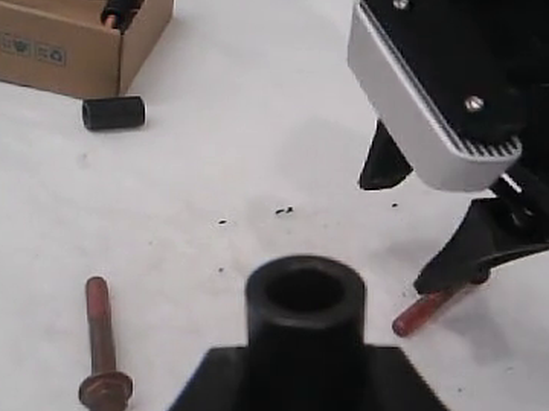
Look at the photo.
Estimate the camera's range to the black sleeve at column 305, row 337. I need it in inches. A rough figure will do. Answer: 4 inches
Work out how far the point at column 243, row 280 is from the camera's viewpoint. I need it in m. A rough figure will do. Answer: 0.35 metres
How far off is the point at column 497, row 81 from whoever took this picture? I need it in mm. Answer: 211 millimetres
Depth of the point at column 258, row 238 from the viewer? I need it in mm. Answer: 377 millimetres
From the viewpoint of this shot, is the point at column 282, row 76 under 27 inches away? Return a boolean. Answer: true
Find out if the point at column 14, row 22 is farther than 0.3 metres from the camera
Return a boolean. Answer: true
